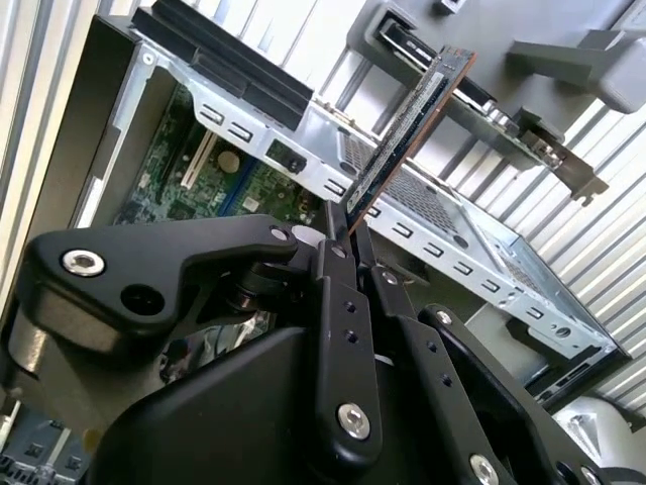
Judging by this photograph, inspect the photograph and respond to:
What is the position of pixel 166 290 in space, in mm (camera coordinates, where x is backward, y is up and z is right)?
(-70, -9, -28)

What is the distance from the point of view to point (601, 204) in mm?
387

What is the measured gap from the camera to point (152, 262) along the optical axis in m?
0.075

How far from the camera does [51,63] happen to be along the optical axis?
0.332 metres

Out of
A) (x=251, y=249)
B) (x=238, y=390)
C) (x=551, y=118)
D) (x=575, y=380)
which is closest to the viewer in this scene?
(x=238, y=390)

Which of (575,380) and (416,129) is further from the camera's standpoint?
(575,380)

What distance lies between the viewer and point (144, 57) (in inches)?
7.13

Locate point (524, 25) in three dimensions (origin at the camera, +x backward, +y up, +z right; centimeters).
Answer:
(-30.9, 16.9, 15.8)

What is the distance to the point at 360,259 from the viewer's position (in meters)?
0.132

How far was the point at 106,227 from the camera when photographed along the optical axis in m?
0.077

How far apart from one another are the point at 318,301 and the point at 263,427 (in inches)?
1.35

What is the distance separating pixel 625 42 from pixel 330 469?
0.251m

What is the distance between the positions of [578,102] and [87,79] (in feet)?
1.197

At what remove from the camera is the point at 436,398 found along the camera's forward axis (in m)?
0.075

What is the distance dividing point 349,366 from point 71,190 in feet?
0.663

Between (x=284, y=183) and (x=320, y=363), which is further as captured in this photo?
(x=284, y=183)

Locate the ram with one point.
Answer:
[409, 132]

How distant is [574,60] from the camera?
9.10 inches
